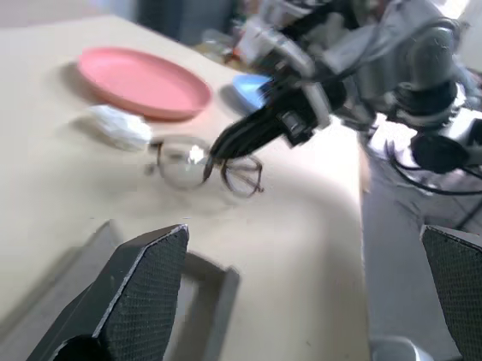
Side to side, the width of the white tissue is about 3.9 cm.
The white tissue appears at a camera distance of 37.6 cm.
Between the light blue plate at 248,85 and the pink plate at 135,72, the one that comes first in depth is the pink plate.
